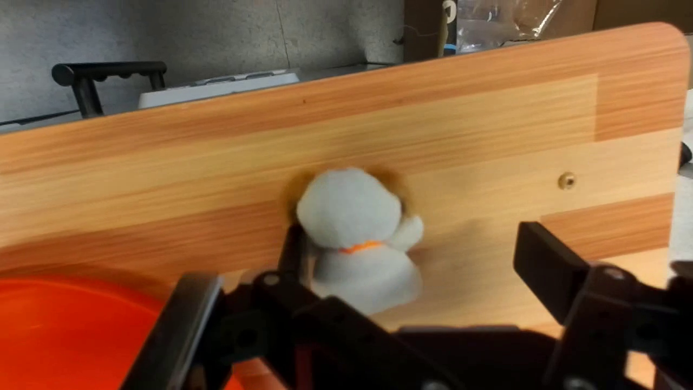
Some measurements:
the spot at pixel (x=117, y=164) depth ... 16.3 cm
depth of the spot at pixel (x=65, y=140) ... 15.9 cm
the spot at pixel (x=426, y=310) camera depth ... 19.9 cm
